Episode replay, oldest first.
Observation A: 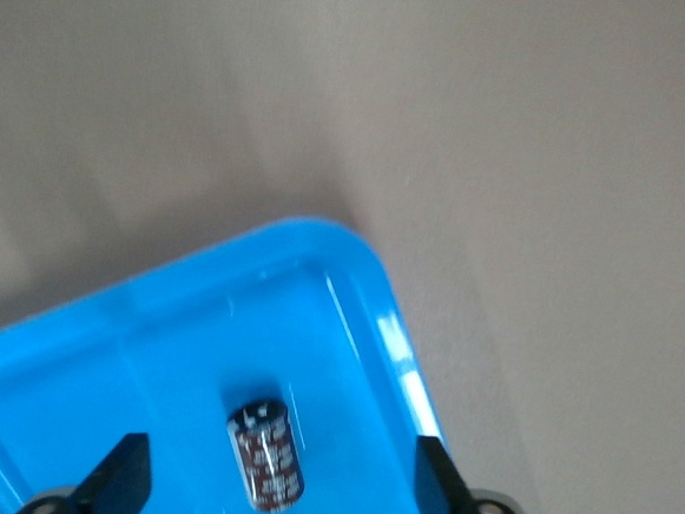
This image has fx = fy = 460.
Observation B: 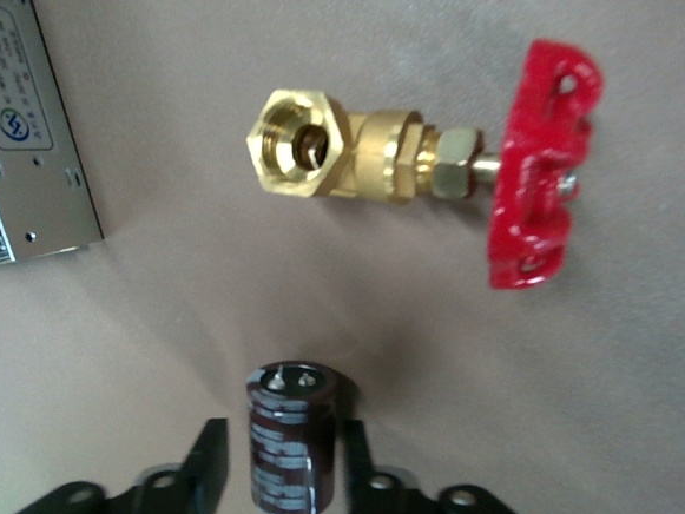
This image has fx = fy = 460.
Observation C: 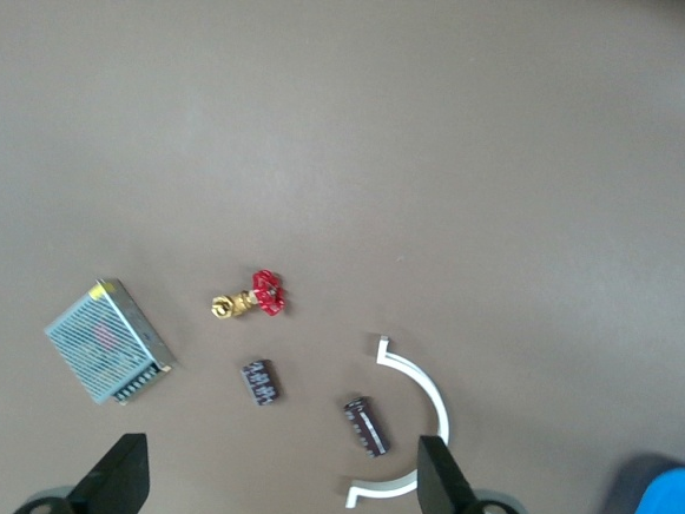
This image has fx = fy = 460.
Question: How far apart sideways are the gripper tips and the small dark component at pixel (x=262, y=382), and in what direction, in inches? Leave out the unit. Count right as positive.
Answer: -1.8

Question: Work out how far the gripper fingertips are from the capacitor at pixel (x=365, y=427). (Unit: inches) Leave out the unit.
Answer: 14.0

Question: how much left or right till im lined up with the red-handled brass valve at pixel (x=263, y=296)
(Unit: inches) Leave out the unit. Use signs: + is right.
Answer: -1.6

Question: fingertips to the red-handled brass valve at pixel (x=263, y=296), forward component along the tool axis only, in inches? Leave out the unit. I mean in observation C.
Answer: 12.8

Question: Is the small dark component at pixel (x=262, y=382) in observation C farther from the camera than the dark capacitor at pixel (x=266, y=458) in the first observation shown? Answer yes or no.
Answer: Yes

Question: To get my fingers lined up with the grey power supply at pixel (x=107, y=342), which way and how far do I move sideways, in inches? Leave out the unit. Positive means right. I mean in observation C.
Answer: -9.1

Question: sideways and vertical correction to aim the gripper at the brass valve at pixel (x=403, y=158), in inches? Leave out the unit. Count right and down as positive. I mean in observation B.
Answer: [1.2, -3.8]

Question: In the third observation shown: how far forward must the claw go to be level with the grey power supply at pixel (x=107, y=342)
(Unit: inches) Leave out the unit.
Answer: 14.7

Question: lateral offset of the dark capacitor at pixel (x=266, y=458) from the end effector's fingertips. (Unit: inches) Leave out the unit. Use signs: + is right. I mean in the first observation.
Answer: -0.4

